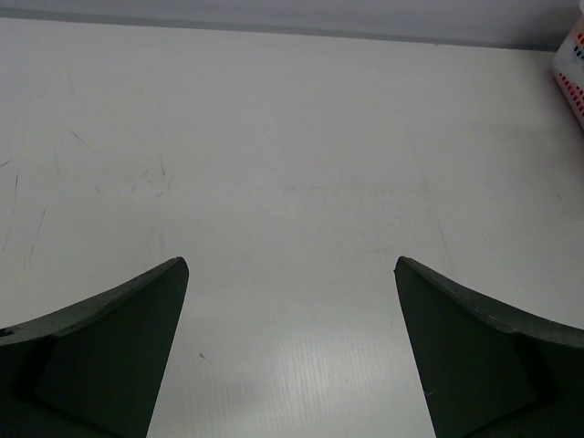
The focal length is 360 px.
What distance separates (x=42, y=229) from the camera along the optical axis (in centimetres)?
35.6

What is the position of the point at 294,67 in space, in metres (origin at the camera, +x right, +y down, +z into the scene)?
(0.000, -0.223, 0.504)

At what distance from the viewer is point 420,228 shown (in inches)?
17.45

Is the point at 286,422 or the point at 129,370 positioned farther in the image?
the point at 286,422

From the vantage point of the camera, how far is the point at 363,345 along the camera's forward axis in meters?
0.374

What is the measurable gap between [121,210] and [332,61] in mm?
359

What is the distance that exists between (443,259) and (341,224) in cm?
13.3

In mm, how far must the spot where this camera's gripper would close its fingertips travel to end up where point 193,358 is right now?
238

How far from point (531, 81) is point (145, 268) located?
0.665 meters

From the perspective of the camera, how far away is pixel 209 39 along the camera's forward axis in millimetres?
494

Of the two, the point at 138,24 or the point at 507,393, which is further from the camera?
the point at 138,24

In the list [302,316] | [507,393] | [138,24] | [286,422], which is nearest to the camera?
[507,393]

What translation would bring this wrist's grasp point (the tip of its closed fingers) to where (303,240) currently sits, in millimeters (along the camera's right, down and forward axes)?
(12, 1, 257)

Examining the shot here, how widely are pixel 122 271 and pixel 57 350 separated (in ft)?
1.025

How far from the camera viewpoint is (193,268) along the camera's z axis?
1.215 feet

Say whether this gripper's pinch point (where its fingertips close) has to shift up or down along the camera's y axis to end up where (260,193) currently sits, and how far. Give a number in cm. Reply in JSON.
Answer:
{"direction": "up", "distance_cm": 5.3}

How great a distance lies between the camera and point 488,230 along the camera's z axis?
0.463m

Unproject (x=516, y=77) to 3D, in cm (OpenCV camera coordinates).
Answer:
(37.4, -24.8, 59.5)

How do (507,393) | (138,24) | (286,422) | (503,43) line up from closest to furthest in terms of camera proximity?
(507,393)
(286,422)
(138,24)
(503,43)

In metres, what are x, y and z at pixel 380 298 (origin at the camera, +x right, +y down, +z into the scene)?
(0.096, 0.082, 0.398)

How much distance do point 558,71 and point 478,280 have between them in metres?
0.431

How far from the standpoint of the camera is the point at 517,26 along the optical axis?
607 millimetres

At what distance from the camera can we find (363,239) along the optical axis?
1.385 ft

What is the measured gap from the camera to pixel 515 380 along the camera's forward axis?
2.77 inches

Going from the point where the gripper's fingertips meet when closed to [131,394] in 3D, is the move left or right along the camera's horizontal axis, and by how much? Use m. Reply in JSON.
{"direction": "left", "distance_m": 0.044}

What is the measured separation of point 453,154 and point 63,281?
1.638 feet

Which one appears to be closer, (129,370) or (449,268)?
(129,370)
